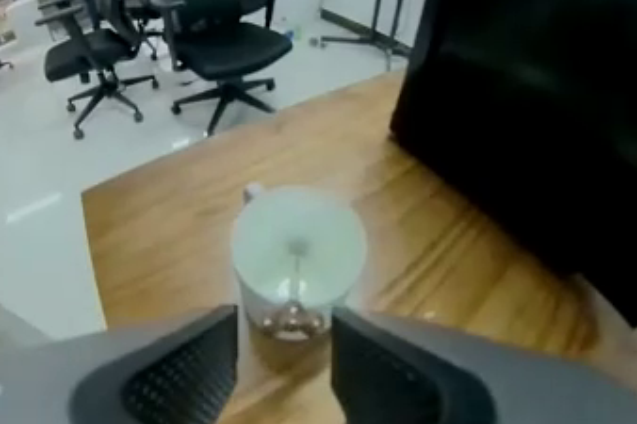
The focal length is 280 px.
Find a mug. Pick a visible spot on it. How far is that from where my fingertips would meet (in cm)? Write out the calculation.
Where the fingertips would meet: pixel (262, 309), depth ≈ 10.7 cm
Mug: pixel (298, 244), depth ≈ 16.4 cm
Ahead = object depth - fingertip depth = 16.4 - 10.7 = 5.7 cm
Right of the fingertips ≈ 1.8 cm
Down from the fingertips ≈ -1.3 cm
Total distance = sqrt(ahead^2 + right^2 + down^2) = sqrt(5.7^2 + 1.8^2 + (-1.3)^2) = 6.1 cm
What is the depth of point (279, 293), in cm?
14.4
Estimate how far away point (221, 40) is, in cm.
131.2
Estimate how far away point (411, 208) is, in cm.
29.5
